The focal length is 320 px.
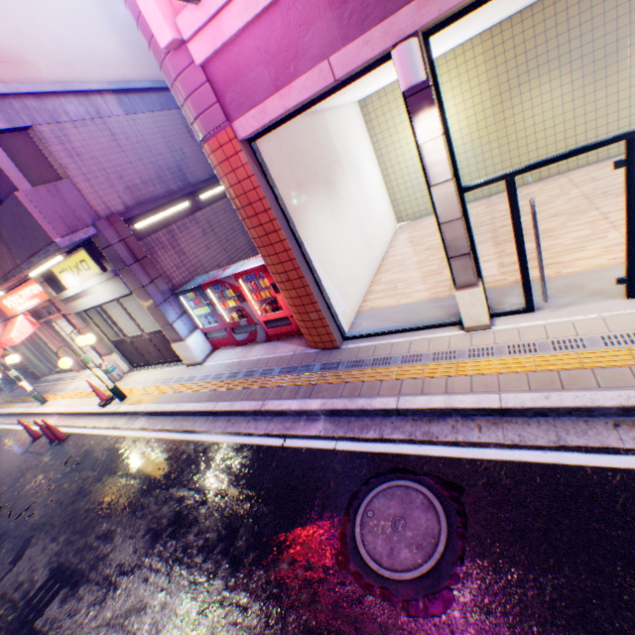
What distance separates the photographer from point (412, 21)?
3.56 meters

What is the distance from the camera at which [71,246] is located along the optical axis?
759 centimetres

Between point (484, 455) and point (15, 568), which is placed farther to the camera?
point (15, 568)

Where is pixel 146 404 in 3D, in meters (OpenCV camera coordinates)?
(-4.60, 2.33, 8.54)

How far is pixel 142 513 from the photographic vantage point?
18.0ft

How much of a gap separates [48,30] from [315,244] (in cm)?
798

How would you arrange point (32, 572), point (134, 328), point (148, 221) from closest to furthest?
point (32, 572), point (148, 221), point (134, 328)

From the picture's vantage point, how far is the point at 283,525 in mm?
4195

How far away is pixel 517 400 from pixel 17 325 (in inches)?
616

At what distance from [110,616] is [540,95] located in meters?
14.3

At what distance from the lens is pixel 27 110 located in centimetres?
668

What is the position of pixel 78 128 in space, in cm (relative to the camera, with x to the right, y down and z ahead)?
(-564, -446, 750)

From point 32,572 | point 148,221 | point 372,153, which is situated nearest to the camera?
point 32,572

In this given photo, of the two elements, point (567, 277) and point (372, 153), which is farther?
point (372, 153)

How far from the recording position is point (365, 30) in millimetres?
3754

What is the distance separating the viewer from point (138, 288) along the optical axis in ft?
27.0

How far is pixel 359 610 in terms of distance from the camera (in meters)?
3.11

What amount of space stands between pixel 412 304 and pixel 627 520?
4778mm

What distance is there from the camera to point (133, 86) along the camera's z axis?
8781 mm

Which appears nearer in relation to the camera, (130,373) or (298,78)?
(298,78)

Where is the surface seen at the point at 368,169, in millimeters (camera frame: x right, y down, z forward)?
(1679, -4873, 10430)

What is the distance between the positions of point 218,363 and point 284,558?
18.6ft

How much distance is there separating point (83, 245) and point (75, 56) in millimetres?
4521
